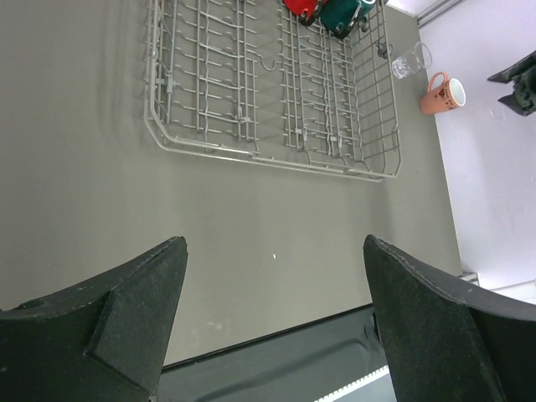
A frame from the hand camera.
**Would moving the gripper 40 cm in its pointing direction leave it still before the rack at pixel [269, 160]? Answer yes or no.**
No.

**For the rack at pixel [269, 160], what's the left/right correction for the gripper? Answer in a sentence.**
I need to move sideways to line up with the rack at pixel [269, 160], and the move is 0.8 cm to the left.

